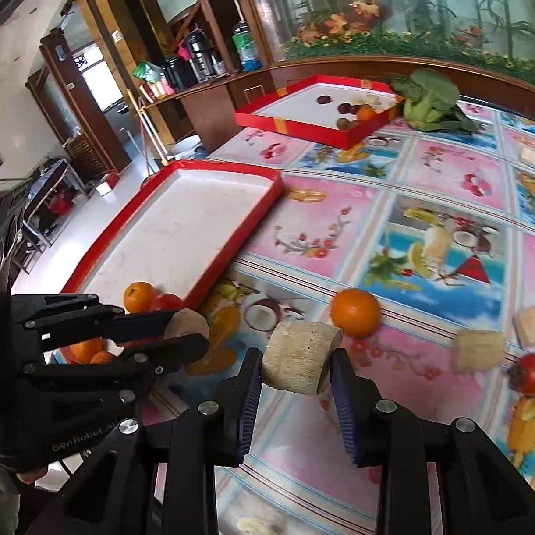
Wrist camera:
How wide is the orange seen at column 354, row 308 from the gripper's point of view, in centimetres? Something like 3.3 centimetres.
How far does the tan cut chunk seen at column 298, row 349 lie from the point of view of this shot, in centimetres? Roughly 11.1 centimetres.
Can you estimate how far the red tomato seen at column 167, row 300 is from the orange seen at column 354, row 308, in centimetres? It comes to 15.6 centimetres.
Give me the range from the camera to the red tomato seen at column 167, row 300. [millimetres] About 217 millimetres.
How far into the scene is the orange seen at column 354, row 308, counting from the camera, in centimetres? 17.1 centimetres.
